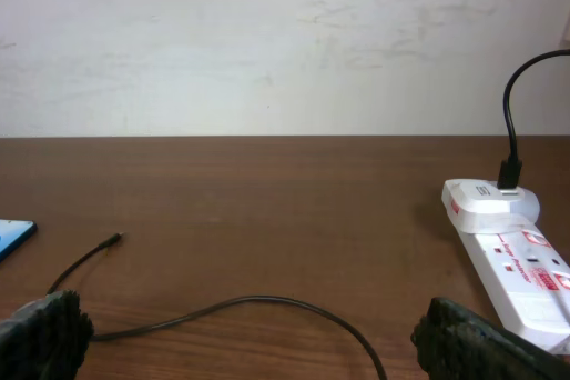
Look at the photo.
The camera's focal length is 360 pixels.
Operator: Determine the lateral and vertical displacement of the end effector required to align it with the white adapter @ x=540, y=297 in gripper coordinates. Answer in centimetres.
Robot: 21.4 centimetres right, then 12.1 centimetres down
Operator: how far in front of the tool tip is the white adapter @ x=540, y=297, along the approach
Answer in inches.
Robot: 5.4 inches
